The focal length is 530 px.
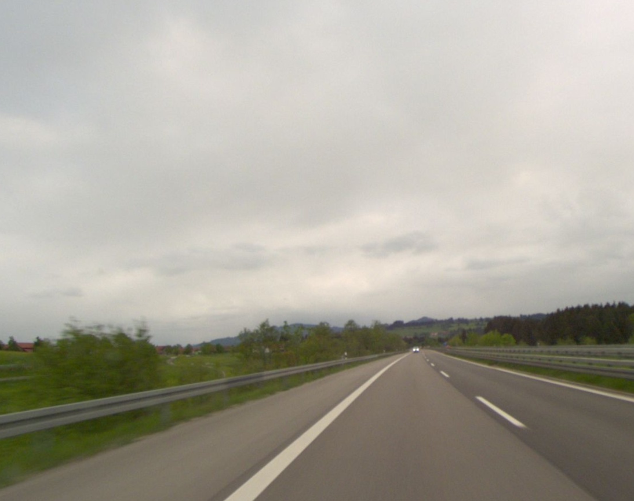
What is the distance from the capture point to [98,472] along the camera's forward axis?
784 cm

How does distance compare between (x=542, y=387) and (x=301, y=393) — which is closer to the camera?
(x=542, y=387)

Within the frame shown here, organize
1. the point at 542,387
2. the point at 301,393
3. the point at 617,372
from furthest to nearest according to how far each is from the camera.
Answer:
the point at 301,393 > the point at 542,387 > the point at 617,372

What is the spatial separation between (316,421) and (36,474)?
5692mm

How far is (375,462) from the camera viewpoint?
24.0 ft

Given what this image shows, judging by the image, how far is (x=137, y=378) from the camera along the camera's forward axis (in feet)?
80.7

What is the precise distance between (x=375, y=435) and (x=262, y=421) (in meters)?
3.72

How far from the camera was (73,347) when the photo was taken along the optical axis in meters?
23.5

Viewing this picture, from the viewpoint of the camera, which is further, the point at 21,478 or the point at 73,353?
the point at 73,353

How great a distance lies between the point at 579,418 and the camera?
1042cm

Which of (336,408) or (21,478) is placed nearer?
(21,478)

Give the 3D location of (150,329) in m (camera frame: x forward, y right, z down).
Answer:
(23.69, -6.98, 3.47)

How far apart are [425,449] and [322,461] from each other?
1.71 metres

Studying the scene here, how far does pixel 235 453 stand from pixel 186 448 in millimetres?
1294

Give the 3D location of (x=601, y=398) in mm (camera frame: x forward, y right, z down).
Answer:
(14078, 8416, 4236)

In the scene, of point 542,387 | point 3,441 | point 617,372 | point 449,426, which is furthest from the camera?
point 542,387

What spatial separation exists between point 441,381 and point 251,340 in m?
41.8

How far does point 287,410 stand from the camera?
47.4 ft

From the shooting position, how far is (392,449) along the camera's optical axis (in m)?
8.11

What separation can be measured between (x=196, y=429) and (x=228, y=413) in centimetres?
315

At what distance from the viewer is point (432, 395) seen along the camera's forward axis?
16892 mm

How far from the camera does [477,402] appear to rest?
14.2 metres

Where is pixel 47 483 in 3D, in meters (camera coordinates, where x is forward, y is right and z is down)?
(7.36, -3.64, 3.17)
